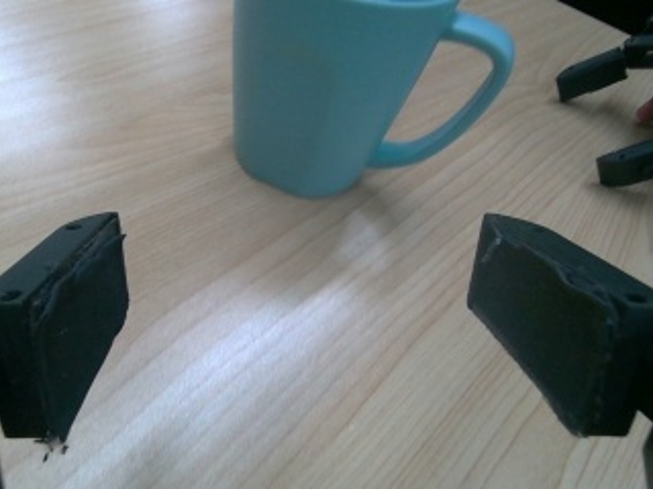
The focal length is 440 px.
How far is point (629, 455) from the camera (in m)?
0.169
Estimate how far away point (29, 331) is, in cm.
6.5
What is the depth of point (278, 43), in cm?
16.1
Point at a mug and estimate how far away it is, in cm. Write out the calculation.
Location: (343, 86)
Opposite edges: (233, 98), (494, 98)
Span in pixels = 494 − 233 = 261 px
Physical span ≈ 10.9 cm
Depth = focal length × physical span ÷ span in pixels = 440 × 10.9 ÷ 261 = 18.4 cm
